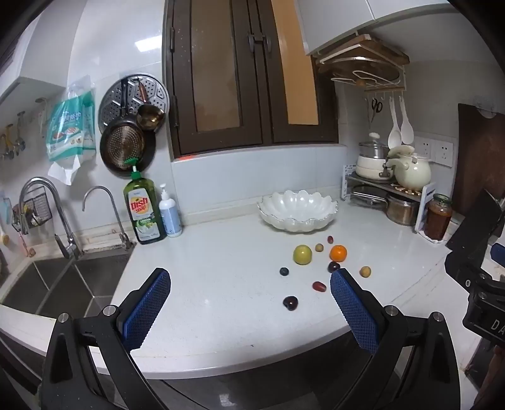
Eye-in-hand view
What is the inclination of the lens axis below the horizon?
around 20 degrees
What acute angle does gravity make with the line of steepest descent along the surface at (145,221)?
around 1 degree
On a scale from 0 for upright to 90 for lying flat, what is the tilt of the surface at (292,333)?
around 90 degrees
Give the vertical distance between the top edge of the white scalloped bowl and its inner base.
around 2.4 inches
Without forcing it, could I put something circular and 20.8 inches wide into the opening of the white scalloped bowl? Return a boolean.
false
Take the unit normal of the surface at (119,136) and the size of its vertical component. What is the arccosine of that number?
around 88 degrees
